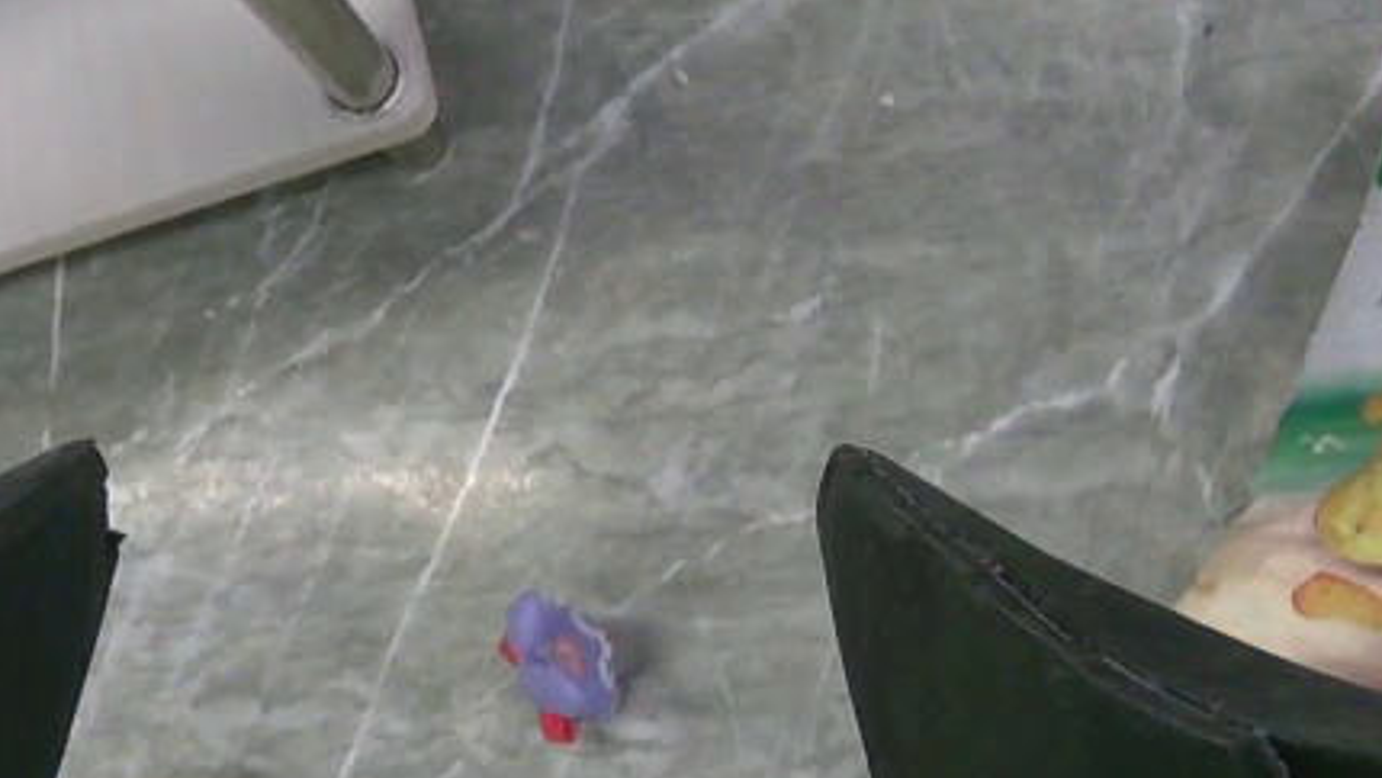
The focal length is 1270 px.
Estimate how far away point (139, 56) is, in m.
0.463
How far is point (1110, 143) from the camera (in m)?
0.445
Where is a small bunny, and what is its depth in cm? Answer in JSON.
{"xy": [560, 663], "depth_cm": 39.3}
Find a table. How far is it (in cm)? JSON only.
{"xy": [1001, 139], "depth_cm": 45.3}
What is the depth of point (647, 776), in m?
0.435
